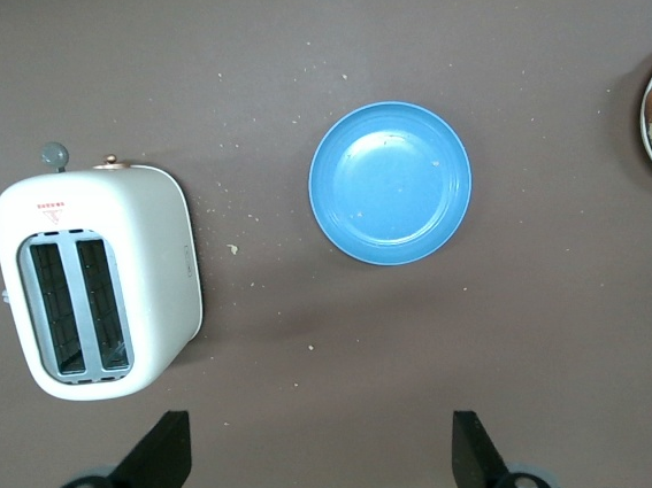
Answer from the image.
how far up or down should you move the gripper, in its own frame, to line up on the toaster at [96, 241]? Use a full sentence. For the arm to point straight at the toaster at [96, 241], its up/down shift in the end effector's frame is 4.9cm up.
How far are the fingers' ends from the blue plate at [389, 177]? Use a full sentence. The distance separating the blue plate at [389, 177] from the fingertips is 42.8cm.
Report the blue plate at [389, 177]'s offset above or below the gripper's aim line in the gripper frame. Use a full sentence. The up/down move of the end effector in its own frame that lines it up with the blue plate at [389, 177] is 12.0cm up.
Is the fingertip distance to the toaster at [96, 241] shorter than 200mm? no
